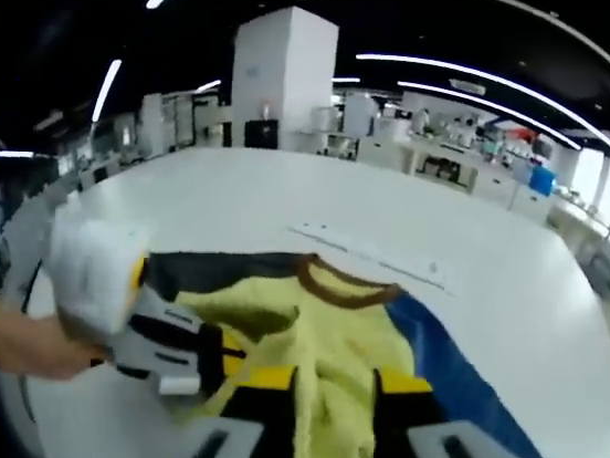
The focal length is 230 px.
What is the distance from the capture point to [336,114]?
2.394m

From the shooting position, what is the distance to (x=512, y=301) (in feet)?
0.788

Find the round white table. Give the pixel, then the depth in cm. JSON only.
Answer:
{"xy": [332, 211], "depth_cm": 49.1}

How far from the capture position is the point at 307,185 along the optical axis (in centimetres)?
65.1

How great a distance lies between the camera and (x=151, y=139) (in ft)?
14.889

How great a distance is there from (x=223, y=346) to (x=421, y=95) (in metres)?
7.328

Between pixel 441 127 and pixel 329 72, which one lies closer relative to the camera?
pixel 329 72

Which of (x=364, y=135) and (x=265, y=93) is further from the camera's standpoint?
(x=265, y=93)

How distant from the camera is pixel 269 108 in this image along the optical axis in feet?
8.268

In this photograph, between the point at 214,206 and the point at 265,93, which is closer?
the point at 214,206

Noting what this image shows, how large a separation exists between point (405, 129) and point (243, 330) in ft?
8.119

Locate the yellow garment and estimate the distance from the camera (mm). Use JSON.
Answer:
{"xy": [332, 329], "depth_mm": 222}

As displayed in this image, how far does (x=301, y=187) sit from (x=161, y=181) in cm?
58.5

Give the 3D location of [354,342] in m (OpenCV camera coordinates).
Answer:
(0.047, 0.110, 0.204)

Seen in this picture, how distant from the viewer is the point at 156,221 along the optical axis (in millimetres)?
470

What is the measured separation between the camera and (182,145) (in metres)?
5.232

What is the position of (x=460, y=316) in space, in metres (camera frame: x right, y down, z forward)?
(0.194, 0.106, 0.229)

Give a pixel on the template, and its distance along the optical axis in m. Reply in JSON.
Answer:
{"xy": [375, 258], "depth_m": 0.343}

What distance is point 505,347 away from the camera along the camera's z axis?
0.174 meters

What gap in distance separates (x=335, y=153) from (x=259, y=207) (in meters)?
2.711
